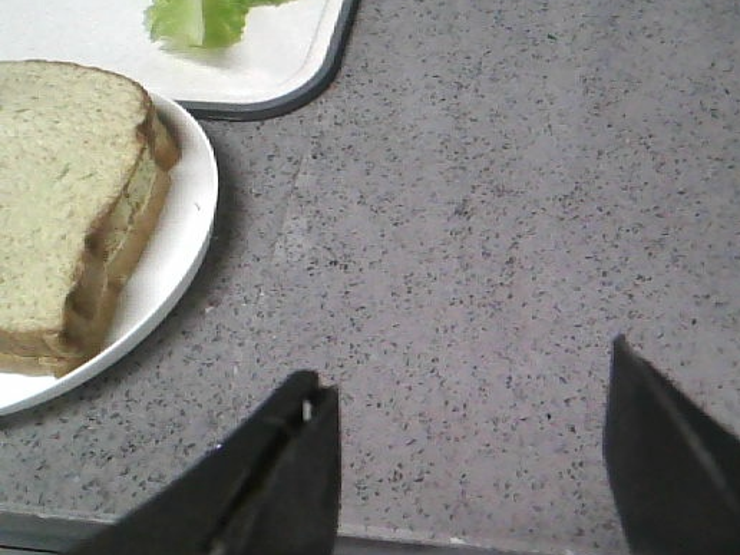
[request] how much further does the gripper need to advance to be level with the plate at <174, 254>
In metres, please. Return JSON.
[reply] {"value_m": 0.191}
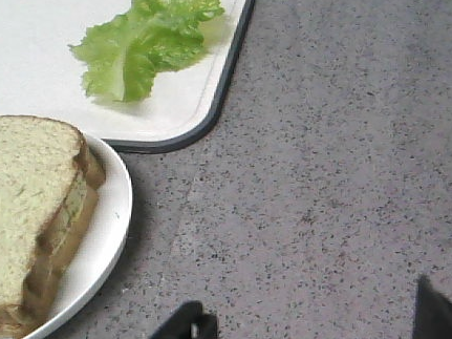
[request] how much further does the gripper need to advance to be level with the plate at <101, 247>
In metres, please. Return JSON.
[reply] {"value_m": 0.190}
